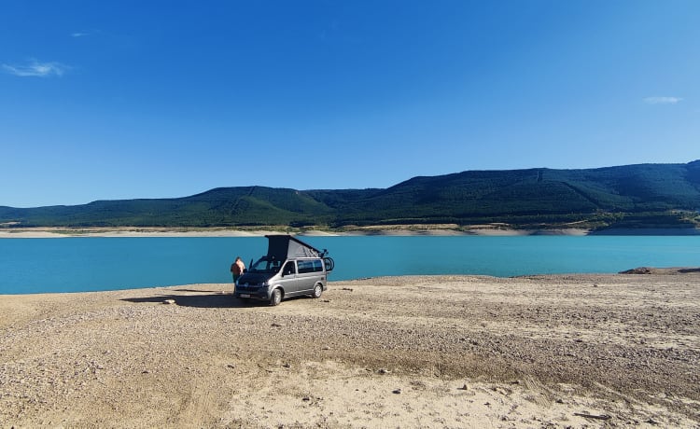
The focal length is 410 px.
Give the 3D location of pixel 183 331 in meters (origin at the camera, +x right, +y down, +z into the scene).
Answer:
(-3.73, 2.62, 9.13)

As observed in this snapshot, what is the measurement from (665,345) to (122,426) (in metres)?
9.70

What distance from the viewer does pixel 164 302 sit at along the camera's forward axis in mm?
13617

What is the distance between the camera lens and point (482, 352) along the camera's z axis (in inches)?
300

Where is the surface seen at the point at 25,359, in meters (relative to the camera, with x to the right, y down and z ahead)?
(-5.54, 2.48, 6.97)

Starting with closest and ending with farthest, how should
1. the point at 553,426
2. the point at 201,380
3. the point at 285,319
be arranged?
the point at 553,426
the point at 201,380
the point at 285,319

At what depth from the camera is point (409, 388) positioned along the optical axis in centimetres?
595

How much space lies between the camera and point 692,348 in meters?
8.06

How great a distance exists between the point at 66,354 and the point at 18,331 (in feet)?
10.5

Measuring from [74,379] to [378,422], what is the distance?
4.59 metres

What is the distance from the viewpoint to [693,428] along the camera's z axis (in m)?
4.78

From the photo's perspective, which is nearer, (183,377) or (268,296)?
(183,377)

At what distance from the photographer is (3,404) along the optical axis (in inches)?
204

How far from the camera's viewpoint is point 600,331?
31.1 ft

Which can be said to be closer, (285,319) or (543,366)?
(543,366)

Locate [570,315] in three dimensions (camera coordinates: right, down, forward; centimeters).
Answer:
(626, 287, 1157)

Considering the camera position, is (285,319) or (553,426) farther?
(285,319)

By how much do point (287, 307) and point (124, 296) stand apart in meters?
7.09

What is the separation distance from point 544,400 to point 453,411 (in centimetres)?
139

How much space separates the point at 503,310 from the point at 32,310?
14.5 meters

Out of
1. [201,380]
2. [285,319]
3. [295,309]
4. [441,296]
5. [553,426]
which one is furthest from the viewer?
[441,296]

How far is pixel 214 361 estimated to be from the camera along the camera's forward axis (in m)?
7.03

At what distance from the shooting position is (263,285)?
42.9 ft
